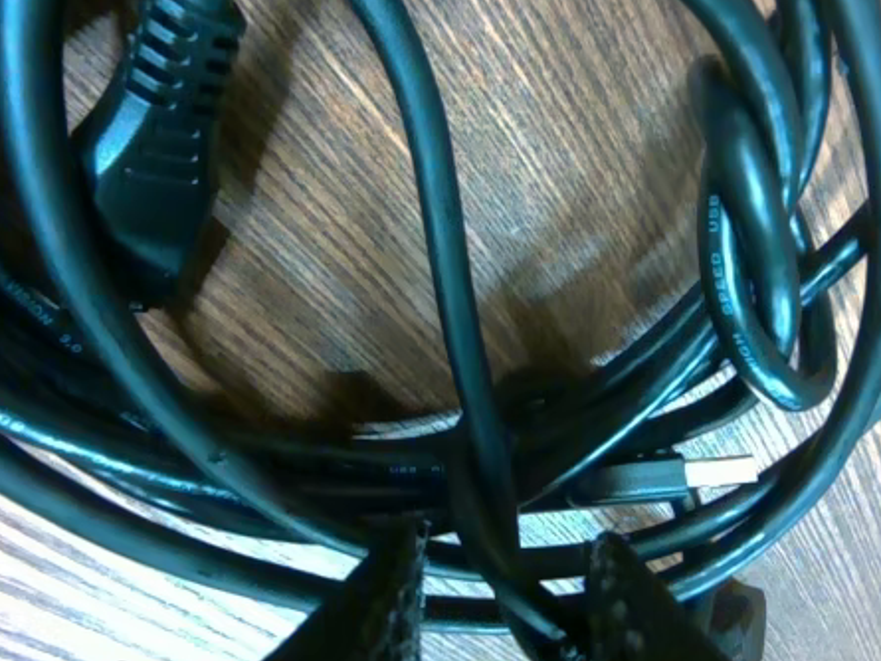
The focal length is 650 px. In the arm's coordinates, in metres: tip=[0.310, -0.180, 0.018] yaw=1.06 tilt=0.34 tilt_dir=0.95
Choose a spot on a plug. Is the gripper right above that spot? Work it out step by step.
Plug: pixel (143, 137)
Where the gripper would land: (506, 563)
Offset right in the picture ~ -0.036 m
Offset up in the picture ~ 0.061 m
Picture right, in the arm's axes = (cos(yaw), sin(yaw)) = (cos(1.06), sin(1.06)) = (0.489, 0.872)
Picture up, in the arm's axes = (-sin(yaw), cos(yaw)) = (-0.872, 0.489)
Move = offset right * picture right + offset up * picture up = -0.036 * (0.489, 0.872) + 0.061 * (-0.872, 0.489) = (-0.071, -0.002) m
New position = tip + move = (0.310, -0.180) + (-0.071, -0.002) = (0.239, -0.182) m
Length of the move = sqrt((-0.071)**2 + (-0.002)**2) = 0.071 m
Lined up (within 0.02 m)? 0.071 >= 0.02, so no
